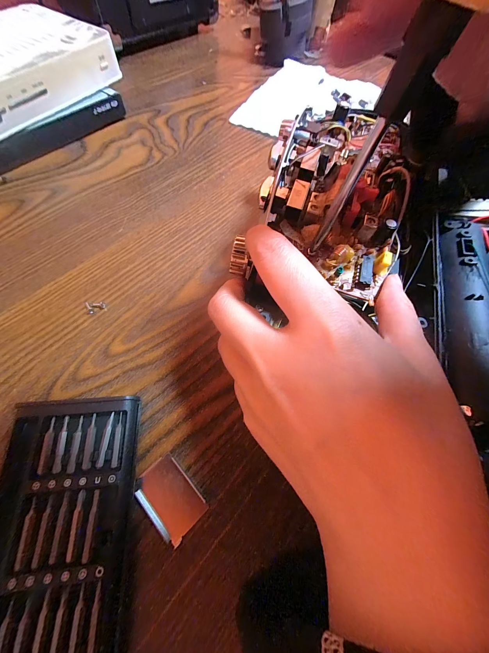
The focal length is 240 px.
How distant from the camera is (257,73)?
345 mm

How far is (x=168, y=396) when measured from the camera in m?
0.153

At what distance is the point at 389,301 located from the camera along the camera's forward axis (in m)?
0.115

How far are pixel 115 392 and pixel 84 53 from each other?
12.52 inches

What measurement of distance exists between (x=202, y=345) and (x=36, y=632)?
14.0 cm

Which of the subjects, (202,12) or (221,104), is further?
(202,12)

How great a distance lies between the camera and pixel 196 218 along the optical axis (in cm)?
22.0

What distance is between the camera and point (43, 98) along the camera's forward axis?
22.0cm

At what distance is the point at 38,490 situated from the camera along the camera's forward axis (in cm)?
11.5

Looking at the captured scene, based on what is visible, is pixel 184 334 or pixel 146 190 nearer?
pixel 184 334

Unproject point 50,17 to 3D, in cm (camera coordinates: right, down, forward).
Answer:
(-19.6, -31.2, 24.6)

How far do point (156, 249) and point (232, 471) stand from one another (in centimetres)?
17.3

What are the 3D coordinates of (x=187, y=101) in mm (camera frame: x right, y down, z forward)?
(-71, -279, 302)

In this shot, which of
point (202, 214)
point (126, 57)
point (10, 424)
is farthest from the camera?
point (126, 57)

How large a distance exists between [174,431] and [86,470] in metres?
0.045

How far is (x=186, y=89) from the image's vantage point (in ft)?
1.026

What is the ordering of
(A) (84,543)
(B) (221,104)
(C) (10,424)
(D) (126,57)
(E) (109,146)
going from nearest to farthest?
(A) (84,543) → (C) (10,424) → (E) (109,146) → (B) (221,104) → (D) (126,57)

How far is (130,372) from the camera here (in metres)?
0.157

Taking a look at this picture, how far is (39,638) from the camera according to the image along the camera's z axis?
95 mm

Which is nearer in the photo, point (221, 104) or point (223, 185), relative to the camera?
point (223, 185)

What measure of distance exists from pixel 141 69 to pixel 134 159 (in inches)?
7.49

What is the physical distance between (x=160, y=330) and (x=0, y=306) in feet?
0.364

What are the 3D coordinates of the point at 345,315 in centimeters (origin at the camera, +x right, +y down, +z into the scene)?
(3.3, -0.4, 7.9)
